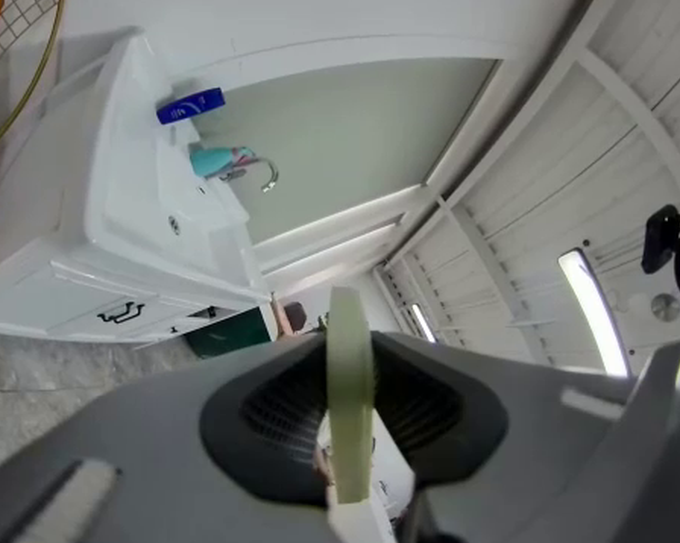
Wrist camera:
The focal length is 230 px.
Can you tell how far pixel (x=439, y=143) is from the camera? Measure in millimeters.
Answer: 1683 millimeters.
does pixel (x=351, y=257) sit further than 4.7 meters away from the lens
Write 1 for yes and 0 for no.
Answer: 0
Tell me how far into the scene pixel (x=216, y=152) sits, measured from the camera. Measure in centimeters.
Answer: It's roughly 60.5 centimeters from the lens.
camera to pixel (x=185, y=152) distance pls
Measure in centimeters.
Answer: Its depth is about 54.9 centimeters.
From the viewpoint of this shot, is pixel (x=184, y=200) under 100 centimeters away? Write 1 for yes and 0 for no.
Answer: 1
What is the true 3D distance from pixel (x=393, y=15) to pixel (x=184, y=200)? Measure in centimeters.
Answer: It's about 92.6 centimeters.
